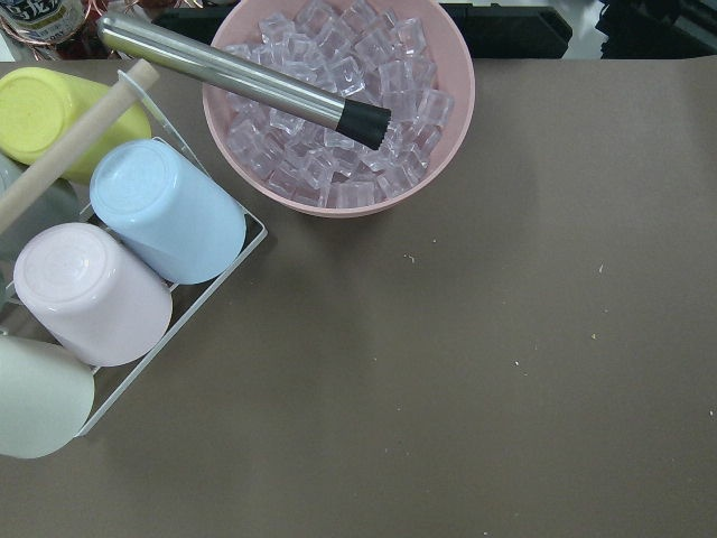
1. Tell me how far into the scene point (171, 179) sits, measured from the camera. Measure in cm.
I'd estimate 29.5 cm.
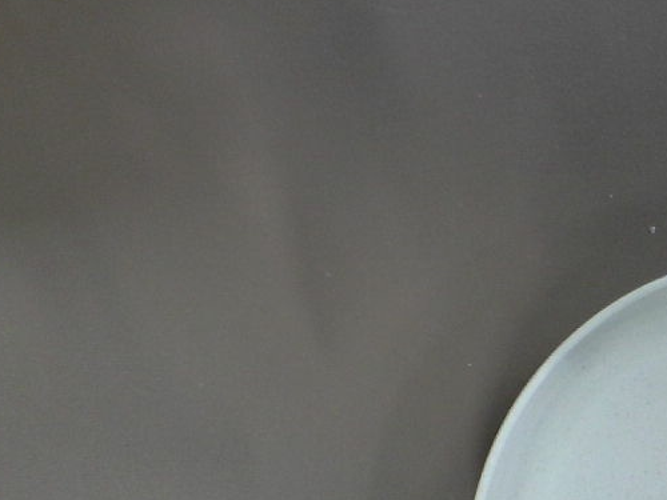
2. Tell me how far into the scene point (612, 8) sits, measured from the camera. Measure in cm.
I'd estimate 23.2 cm.
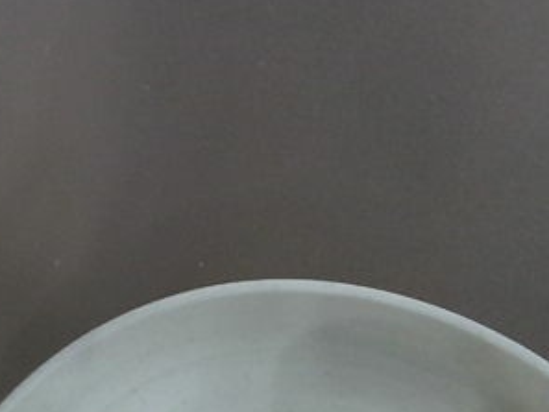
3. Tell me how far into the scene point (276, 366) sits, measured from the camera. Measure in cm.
I'd estimate 22.0 cm.
